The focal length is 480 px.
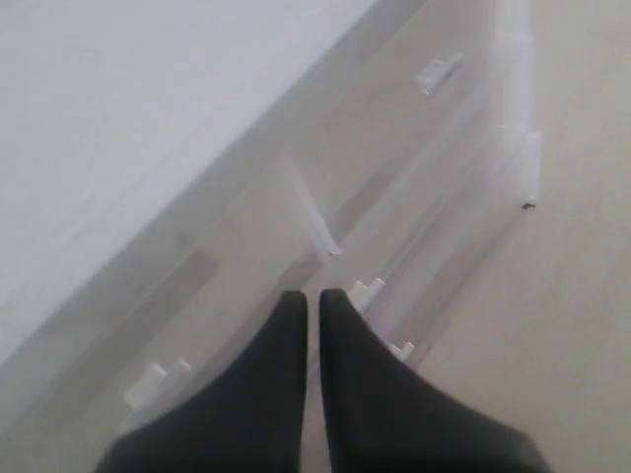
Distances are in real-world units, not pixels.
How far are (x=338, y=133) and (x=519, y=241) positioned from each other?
0.720 feet

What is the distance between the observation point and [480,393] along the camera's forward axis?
30.7cm

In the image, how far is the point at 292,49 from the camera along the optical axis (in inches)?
6.88

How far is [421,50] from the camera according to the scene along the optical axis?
8.58 inches

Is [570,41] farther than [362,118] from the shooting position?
Yes

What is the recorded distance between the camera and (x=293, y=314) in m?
0.100

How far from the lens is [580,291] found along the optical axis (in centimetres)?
32.5

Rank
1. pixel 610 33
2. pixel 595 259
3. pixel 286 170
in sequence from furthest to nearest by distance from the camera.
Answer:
pixel 610 33 → pixel 595 259 → pixel 286 170

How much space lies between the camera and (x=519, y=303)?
334mm

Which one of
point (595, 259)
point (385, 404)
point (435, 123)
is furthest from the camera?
point (595, 259)

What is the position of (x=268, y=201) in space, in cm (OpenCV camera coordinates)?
(-1.8, -0.5, 19.1)

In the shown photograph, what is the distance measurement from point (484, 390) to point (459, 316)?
0.052 metres

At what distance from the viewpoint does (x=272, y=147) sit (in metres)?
0.177

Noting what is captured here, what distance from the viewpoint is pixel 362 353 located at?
0.271ft

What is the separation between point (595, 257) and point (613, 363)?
2.93 inches

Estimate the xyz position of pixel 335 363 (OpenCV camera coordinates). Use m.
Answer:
(0.004, 0.025, 0.081)

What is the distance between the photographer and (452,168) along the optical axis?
289 mm

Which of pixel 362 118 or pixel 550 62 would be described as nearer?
pixel 362 118

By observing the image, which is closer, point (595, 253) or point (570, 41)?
point (595, 253)

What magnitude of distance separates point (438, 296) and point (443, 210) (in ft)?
0.260

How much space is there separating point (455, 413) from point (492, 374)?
0.279m

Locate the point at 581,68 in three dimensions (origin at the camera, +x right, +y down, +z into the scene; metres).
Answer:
(0.243, -0.133, 0.446)
